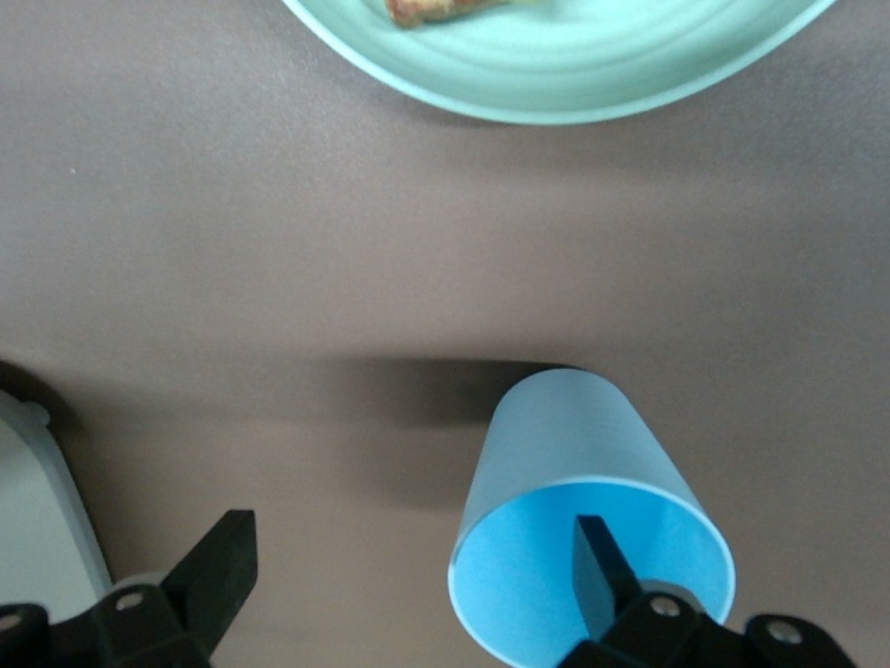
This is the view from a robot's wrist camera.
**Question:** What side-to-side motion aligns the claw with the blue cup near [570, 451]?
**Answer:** Maybe 0.043 metres right.

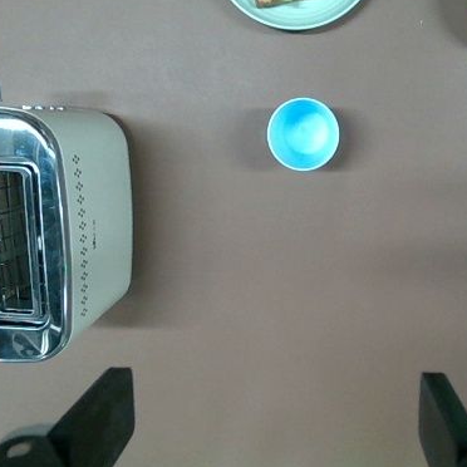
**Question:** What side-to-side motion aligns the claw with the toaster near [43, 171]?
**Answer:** Maybe 0.230 metres left.

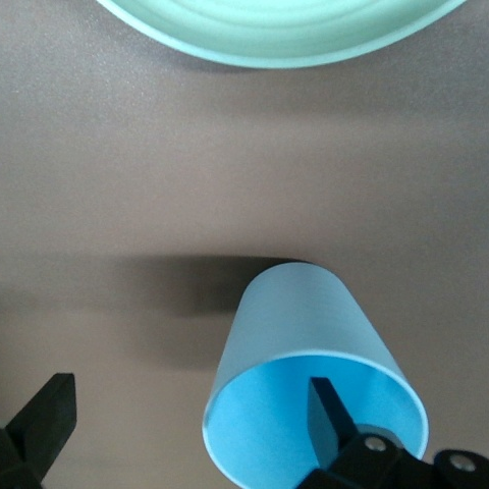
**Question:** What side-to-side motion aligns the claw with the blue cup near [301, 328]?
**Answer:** Maybe 0.039 metres right.

